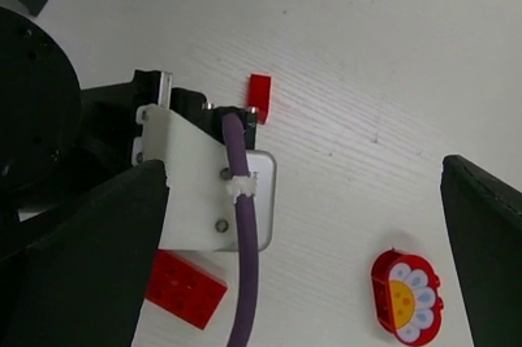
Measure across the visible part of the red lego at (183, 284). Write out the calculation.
True size ≈ 3.2 cm
Edges: (169, 312), (194, 266)
Size in pixels = sqrt((194 - 169)^2 + (312 - 266)^2) = 52 px
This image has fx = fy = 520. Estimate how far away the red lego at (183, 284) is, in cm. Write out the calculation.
Distance from the camera = focal length * true size / size in pixels = 520 * 3.2 / 52 = 32.0 cm
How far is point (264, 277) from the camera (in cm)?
37.0
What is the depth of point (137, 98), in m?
0.220
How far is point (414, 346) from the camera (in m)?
0.353
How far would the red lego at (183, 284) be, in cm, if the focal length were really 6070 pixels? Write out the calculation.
Distance from the camera = focal length * true size / size in pixels = 6070 * 3.2 / 52 = 373.5 cm
